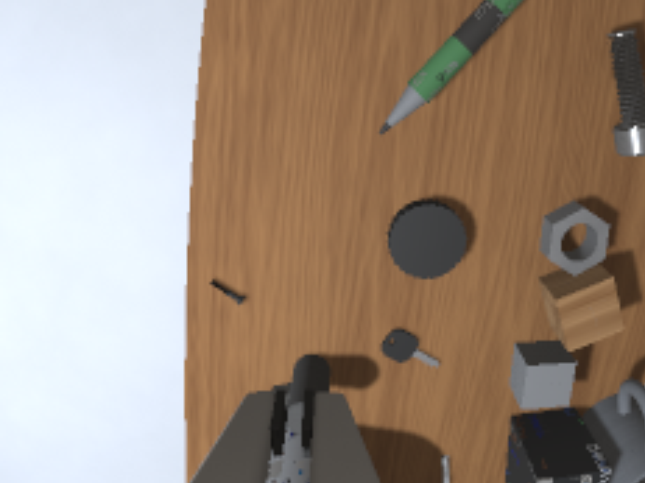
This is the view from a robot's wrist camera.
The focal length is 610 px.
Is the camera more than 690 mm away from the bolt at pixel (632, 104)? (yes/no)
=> no
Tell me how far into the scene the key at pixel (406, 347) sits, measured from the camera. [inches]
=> Along the camera's viewing axis, the key at pixel (406, 347) is 15.7 in out.
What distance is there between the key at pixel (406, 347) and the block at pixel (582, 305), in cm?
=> The actual distance between the key at pixel (406, 347) and the block at pixel (582, 305) is close to 11.7 cm.
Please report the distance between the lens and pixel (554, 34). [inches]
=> Pixel (554, 34) appears at a camera distance of 13.3 in.
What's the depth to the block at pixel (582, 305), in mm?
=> The block at pixel (582, 305) appears at a camera distance of 349 mm.
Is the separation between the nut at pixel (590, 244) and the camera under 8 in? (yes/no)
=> no
